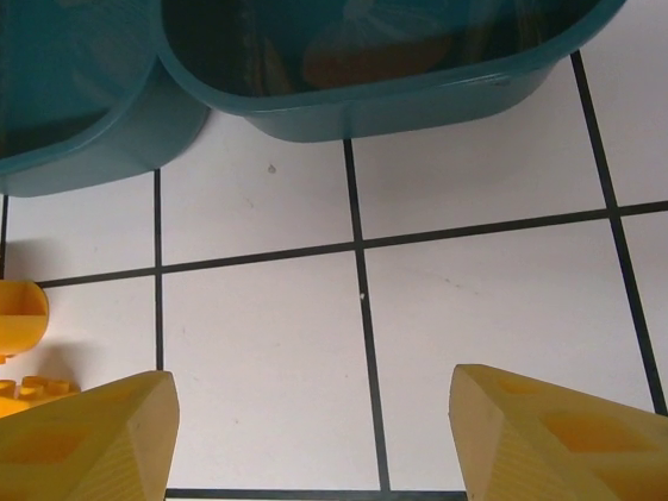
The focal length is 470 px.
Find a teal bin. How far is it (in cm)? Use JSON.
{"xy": [320, 33], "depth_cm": 22.5}
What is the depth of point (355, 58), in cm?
21.8
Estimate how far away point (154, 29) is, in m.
0.17
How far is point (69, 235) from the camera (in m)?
0.25
